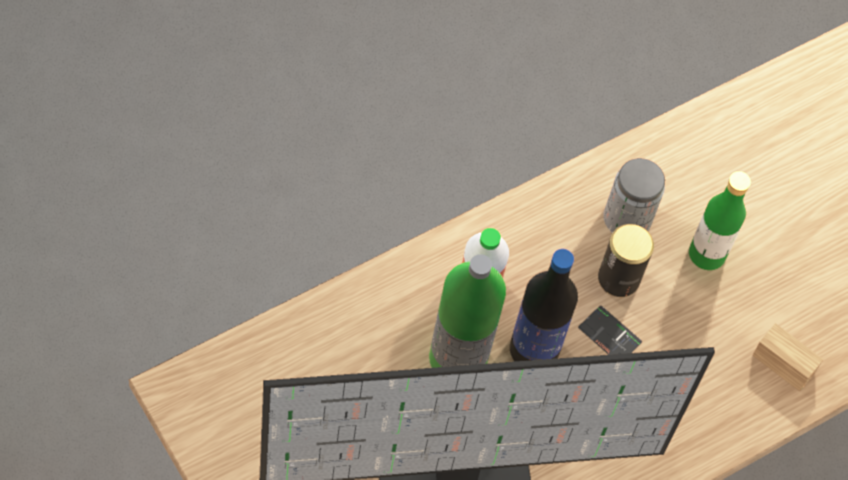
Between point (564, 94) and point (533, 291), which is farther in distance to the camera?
point (564, 94)

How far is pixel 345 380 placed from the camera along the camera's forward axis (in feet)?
8.55

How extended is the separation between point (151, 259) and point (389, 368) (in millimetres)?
1066

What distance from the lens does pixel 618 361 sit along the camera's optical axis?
2.66 meters

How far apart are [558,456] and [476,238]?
14.06 inches

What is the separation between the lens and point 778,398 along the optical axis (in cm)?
315.0

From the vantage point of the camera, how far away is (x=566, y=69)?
170.87 inches

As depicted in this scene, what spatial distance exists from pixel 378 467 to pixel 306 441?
0.512 ft

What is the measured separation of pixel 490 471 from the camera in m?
3.05

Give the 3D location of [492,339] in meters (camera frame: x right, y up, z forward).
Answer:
(0.098, -0.143, 3.023)

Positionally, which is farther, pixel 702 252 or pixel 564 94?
pixel 564 94

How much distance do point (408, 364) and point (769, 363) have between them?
54.2cm

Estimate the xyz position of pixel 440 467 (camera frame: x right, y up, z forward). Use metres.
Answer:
(0.023, -0.315, 2.918)

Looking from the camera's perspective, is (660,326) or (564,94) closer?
(660,326)

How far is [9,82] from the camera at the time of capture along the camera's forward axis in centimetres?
421.5

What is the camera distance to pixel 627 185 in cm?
314.4

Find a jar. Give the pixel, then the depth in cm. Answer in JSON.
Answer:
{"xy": [635, 195], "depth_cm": 313.8}

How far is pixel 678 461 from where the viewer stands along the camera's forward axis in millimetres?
3090
